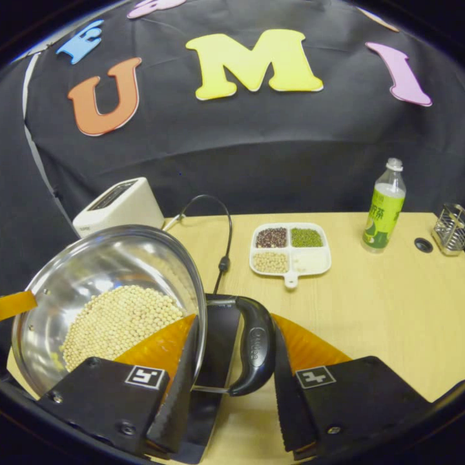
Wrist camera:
Q: Please compute the straight-line distance between the small divided dish at (307, 259) and the green bottle at (391, 189). No need to be exact.
A: 221 mm
Q: Could you tell me the width of the small divided dish at (307, 259)? No need to be exact.
A: 163 mm
Q: Tell me the distance from the viewpoint to the green bottle at (391, 189). No need to be exact.
A: 278 mm
